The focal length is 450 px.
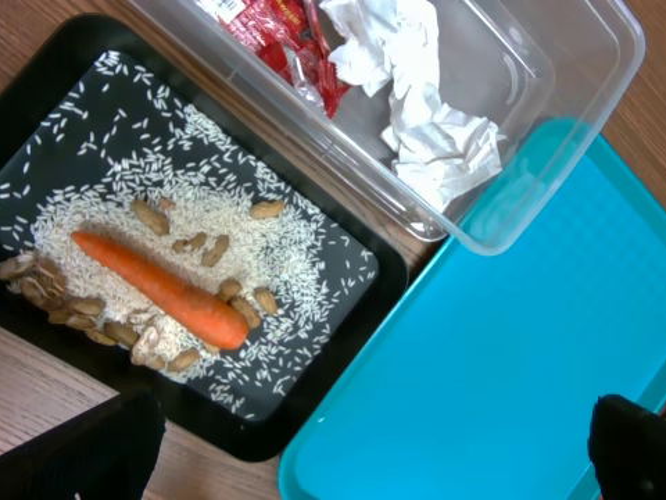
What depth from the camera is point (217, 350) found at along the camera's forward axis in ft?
1.145

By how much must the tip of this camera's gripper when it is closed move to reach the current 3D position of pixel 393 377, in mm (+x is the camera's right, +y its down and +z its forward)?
(43, 74, 286)

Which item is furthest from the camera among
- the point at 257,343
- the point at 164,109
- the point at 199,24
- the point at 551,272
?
the point at 551,272

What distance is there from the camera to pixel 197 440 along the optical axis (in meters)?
0.360

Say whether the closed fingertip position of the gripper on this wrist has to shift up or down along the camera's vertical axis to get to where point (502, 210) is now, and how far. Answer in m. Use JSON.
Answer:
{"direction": "up", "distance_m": 0.062}

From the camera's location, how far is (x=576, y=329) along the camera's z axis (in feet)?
1.347

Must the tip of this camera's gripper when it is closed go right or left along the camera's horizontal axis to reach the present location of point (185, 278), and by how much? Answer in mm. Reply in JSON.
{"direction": "left", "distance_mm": 112}

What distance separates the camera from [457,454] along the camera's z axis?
0.403m

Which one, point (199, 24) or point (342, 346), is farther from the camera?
point (342, 346)

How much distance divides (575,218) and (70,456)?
42.0 centimetres

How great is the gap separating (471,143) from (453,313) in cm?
14.7

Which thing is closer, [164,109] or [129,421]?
[129,421]

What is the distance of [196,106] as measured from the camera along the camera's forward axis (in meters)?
0.325

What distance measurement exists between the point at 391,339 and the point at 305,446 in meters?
0.113

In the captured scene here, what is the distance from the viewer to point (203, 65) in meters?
0.325

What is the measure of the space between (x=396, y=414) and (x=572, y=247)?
0.726 feet

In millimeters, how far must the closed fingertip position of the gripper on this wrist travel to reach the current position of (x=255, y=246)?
260

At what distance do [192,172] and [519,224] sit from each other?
0.743 feet

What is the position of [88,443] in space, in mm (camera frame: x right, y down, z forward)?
(-39, 31, 76)

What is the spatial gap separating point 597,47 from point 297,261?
0.265 meters

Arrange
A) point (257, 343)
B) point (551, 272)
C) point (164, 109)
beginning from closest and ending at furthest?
1. point (164, 109)
2. point (257, 343)
3. point (551, 272)

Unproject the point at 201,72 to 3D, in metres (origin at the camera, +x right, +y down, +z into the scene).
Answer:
(-0.091, -0.124, 0.325)

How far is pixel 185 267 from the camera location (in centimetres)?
33.1

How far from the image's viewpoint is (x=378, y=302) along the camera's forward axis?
363mm

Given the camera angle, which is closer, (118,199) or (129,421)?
(129,421)

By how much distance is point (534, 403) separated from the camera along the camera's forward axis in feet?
1.353

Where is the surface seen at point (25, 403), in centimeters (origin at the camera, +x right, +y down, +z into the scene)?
(-21.2, 10.6, 33.2)
